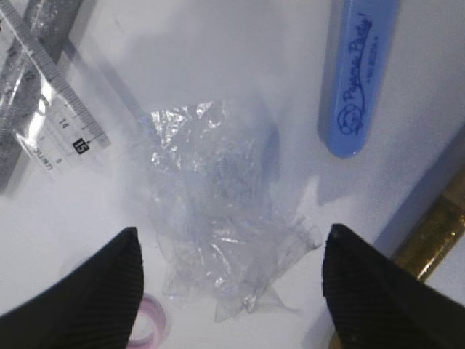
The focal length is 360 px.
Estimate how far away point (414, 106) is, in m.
0.138
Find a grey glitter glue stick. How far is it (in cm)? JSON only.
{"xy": [55, 30], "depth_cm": 13.1}
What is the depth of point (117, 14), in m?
0.136
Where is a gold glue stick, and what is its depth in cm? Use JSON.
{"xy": [429, 233], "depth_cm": 14.3}
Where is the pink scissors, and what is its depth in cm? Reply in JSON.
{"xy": [149, 328], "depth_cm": 17.5}
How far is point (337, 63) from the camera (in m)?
0.132
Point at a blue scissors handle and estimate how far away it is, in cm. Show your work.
Pixel: (356, 73)
Endpoints: (335, 74), (382, 80)
Span in the image = √((382 - 335)² + (80 - 74)²) = 47 px
Physical span ≈ 1.7 cm
Distance from the camera = focal length × physical span / span in the image = 360 × 1.7 / 47 = 13.0 cm
